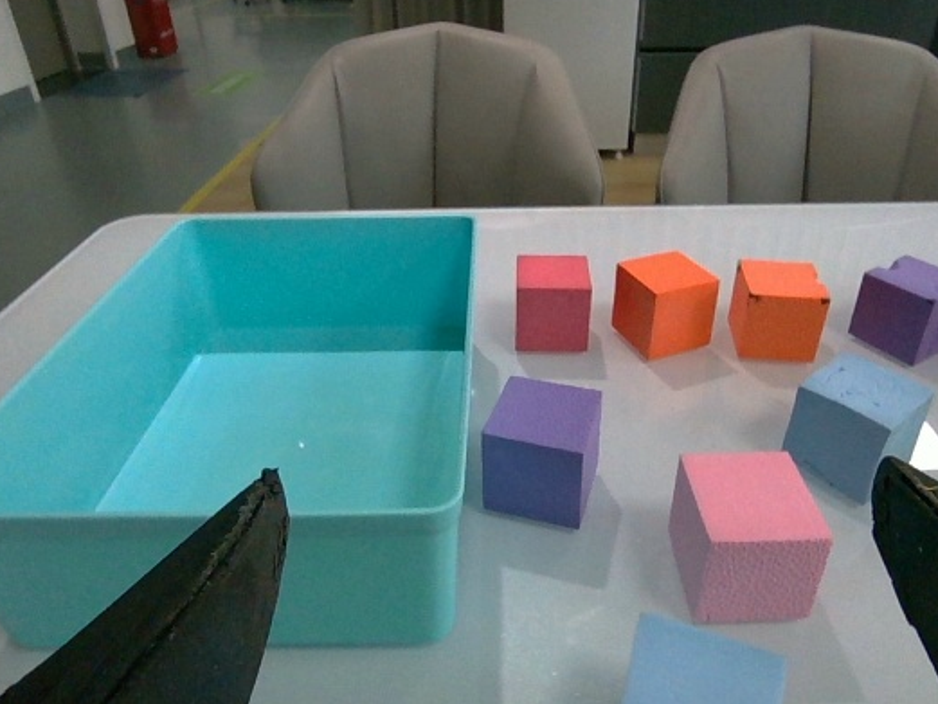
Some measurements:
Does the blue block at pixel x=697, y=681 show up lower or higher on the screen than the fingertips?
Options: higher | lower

lower

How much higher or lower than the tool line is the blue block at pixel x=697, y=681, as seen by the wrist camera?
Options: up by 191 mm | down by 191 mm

down by 191 mm

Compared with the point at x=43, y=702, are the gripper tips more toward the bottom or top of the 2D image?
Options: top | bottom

top

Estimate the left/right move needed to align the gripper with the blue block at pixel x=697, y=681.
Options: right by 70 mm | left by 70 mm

right by 70 mm

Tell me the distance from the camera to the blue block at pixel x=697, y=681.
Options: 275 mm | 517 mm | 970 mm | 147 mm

275 mm

